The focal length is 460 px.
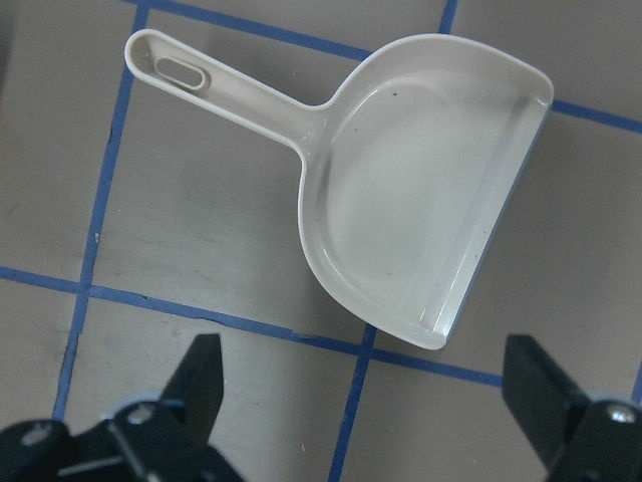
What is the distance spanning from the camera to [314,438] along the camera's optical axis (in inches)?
15.18

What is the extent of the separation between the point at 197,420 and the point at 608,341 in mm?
406

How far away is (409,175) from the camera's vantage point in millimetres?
390

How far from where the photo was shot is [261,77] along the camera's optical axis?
38.4cm

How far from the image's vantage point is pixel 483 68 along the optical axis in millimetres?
379

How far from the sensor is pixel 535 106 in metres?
0.39

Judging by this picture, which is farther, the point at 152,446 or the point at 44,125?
the point at 44,125

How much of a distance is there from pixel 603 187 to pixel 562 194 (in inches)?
1.50

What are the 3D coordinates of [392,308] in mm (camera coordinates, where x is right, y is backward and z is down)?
(56, -386, 57)

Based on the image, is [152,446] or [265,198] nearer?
[152,446]

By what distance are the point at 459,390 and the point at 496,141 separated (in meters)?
0.21

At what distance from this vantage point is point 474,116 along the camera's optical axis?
39.0cm

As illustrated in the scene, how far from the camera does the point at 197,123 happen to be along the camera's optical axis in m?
0.38

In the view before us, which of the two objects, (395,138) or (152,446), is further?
(395,138)

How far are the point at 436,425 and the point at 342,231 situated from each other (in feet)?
0.60

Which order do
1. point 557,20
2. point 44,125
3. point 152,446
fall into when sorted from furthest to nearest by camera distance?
point 557,20 > point 44,125 > point 152,446

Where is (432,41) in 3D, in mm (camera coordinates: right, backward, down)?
(84, -363, -155)

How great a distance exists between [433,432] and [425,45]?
0.32 metres

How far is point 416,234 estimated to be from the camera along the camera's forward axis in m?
0.39

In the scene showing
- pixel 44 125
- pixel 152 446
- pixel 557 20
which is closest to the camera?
pixel 152 446

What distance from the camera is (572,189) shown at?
40.4 centimetres

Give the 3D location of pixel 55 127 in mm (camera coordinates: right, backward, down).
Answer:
(-217, -372, -91)

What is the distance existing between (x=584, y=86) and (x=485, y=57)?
0.10m
